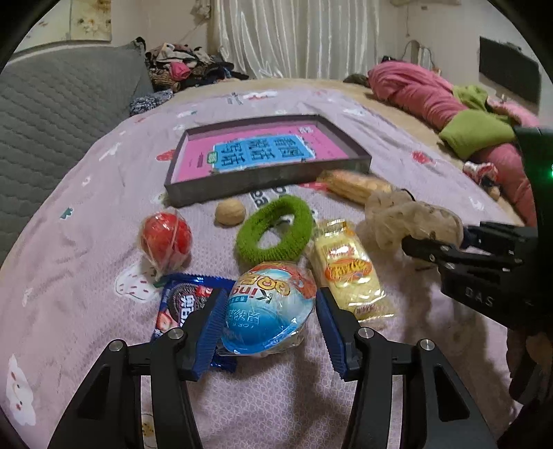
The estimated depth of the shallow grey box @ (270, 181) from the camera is 28cm.
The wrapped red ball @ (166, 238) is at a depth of 16cm.
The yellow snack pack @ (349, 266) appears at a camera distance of 15cm.
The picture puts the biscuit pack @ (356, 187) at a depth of 23cm.
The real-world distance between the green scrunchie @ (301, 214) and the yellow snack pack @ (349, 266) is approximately 6cm.
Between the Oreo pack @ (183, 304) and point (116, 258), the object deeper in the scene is point (116, 258).
